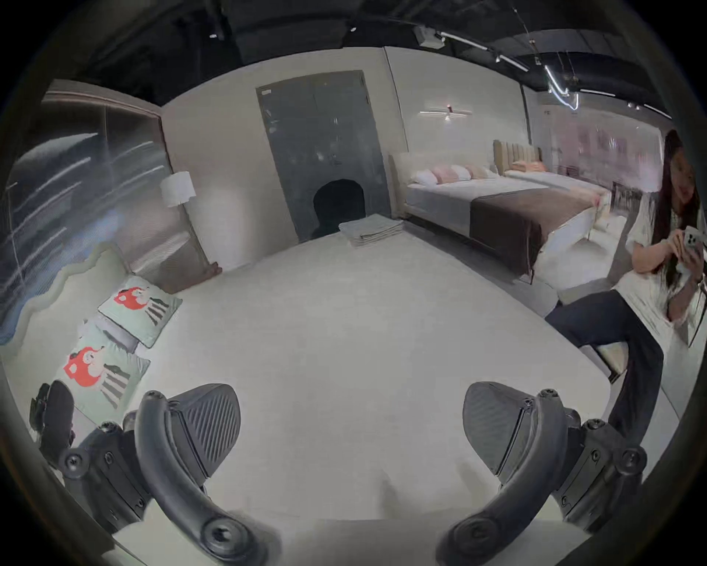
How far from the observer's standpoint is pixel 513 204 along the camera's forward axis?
1.274 meters

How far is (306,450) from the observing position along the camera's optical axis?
31.5 centimetres

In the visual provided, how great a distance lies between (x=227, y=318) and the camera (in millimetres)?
764

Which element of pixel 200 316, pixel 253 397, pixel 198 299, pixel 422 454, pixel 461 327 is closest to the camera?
pixel 422 454

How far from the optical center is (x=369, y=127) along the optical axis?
235.7cm

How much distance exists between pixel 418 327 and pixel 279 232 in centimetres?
260.7

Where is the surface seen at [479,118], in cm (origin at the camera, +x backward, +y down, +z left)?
(-253.5, -299.0, -227.7)

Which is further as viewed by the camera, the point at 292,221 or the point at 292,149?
the point at 292,221

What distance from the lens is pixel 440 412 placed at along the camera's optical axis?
1.089 ft

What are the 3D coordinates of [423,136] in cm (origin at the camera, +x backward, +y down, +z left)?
(-255.9, -224.6, -105.9)

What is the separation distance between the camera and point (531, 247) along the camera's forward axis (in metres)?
1.103

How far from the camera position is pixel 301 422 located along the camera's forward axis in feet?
1.209

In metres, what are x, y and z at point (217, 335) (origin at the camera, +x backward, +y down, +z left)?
(-0.675, 0.197, 0.521)

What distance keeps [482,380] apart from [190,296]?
1.488m

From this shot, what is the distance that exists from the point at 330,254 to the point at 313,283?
26.8cm

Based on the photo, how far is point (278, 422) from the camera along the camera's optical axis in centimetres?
37.4

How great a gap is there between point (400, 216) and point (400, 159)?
2.828 ft

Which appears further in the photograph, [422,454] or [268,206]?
[268,206]

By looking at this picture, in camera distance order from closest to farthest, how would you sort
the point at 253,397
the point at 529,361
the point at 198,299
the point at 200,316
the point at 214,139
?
1. the point at 529,361
2. the point at 253,397
3. the point at 200,316
4. the point at 198,299
5. the point at 214,139

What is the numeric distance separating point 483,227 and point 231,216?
2.875 m

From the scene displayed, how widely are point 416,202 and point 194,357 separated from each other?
8.901ft

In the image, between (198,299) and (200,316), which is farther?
(198,299)

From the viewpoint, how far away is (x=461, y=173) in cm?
240.5
